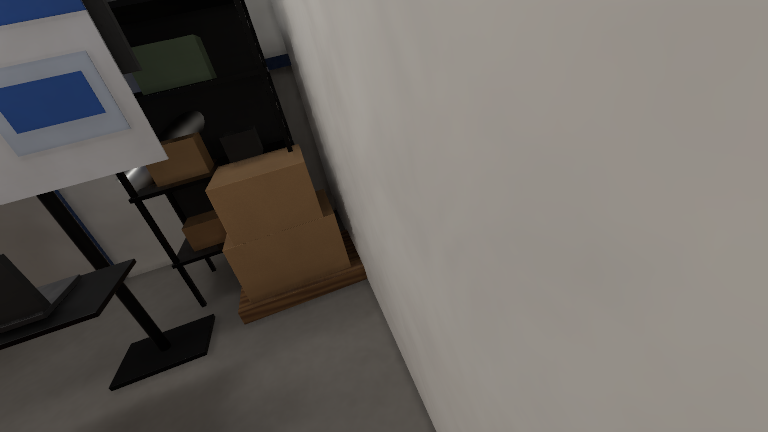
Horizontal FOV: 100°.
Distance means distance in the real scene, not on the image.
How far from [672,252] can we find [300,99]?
9.156 feet

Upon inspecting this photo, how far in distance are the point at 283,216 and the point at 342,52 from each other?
1.310m

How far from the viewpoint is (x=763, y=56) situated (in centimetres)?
9.8

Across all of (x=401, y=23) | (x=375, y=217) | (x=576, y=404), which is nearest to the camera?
(x=576, y=404)

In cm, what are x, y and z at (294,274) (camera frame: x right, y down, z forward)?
(-55.3, 36.1, 198.9)

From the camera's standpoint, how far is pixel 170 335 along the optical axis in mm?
1981

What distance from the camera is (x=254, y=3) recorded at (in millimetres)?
2289

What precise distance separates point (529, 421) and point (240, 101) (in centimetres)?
236.5

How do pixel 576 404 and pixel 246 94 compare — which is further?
pixel 246 94

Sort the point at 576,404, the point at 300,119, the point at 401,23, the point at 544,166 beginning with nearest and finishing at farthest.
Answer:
the point at 544,166, the point at 576,404, the point at 401,23, the point at 300,119

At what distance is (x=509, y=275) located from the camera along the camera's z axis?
11.49 inches

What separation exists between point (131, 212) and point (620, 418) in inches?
127.51

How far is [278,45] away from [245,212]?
1447 millimetres

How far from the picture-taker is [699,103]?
4.60 inches

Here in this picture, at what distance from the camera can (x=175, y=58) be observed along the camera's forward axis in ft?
5.575

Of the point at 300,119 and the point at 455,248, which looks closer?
the point at 455,248

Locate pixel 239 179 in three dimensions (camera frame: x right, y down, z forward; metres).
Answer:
(-0.756, -0.191, 1.685)

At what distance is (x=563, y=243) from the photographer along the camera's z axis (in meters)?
0.210

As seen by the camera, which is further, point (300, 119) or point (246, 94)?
point (300, 119)

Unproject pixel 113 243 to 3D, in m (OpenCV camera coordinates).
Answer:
(-2.222, 0.226, 2.646)

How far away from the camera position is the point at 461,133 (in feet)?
0.954

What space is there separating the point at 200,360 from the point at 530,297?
6.697 feet

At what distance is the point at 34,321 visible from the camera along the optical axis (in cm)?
108.1
